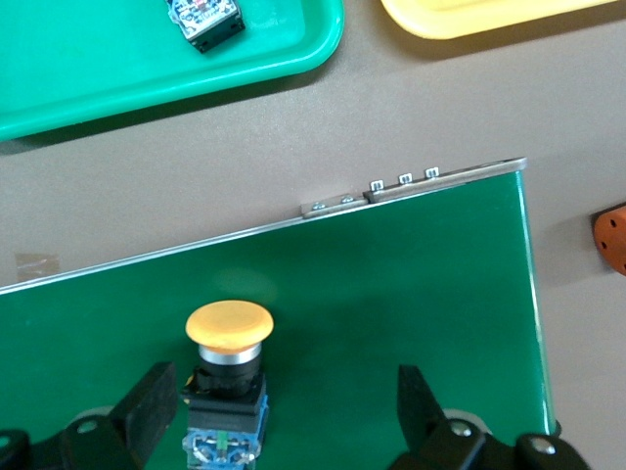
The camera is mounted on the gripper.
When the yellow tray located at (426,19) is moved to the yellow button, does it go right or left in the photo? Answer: left
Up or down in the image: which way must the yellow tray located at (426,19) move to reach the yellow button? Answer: down
